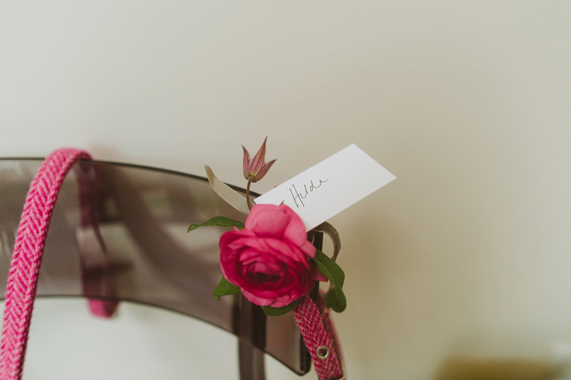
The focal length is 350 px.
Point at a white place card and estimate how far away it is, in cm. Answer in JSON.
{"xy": [329, 186], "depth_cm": 21.1}
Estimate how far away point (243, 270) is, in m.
0.187
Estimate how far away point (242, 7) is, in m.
0.299
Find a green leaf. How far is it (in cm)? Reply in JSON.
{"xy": [335, 280], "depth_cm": 19.6}
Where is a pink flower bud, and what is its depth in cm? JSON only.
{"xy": [256, 164], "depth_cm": 21.4}
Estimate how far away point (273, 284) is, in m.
0.190
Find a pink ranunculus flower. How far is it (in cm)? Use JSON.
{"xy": [269, 257], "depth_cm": 17.9}
